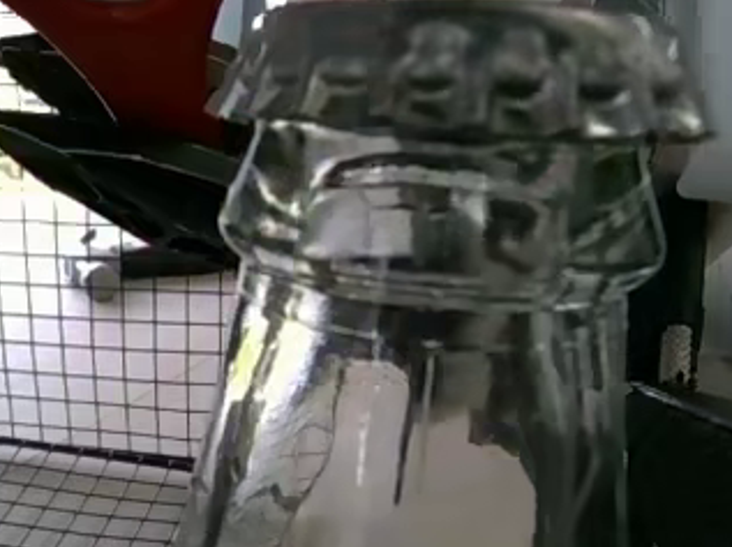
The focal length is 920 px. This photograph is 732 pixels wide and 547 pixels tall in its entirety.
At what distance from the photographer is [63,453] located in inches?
14.18

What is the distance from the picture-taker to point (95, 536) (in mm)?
303

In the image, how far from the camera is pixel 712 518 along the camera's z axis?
8.5 cm

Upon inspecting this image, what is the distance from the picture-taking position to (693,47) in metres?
0.13

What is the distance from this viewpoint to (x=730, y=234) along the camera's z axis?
0.16 meters

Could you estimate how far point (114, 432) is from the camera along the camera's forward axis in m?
0.38
